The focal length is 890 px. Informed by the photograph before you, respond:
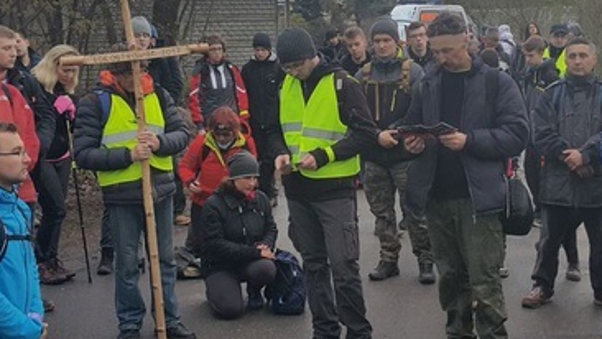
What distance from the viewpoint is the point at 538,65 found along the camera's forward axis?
31.6 ft

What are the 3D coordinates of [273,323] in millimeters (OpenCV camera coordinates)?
(-202, 1173, 6861)

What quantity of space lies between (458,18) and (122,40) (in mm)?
8215

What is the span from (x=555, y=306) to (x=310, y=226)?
229 centimetres

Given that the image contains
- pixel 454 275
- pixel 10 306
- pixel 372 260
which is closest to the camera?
pixel 10 306

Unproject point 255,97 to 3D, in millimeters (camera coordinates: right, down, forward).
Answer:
(-482, -775, 9765)

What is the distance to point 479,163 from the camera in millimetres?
5283

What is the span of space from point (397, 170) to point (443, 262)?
2584mm

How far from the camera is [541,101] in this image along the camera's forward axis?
7007 millimetres

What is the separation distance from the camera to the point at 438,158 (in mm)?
5450

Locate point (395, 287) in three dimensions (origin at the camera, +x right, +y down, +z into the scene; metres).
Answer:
(0.82, 1.01, 7.66)

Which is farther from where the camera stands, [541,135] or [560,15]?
[560,15]

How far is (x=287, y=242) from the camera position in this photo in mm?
9619

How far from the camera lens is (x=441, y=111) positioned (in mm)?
5499

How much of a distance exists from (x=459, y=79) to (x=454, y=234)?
0.96m

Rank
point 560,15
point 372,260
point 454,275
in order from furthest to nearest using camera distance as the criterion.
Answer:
1. point 560,15
2. point 372,260
3. point 454,275

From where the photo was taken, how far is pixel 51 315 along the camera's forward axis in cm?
725

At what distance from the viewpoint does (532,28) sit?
61.7ft

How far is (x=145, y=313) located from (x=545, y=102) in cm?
350

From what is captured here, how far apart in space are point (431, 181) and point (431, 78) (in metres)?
0.66

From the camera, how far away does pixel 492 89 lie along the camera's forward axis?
5.37 m

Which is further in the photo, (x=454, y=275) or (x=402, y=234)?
(x=402, y=234)
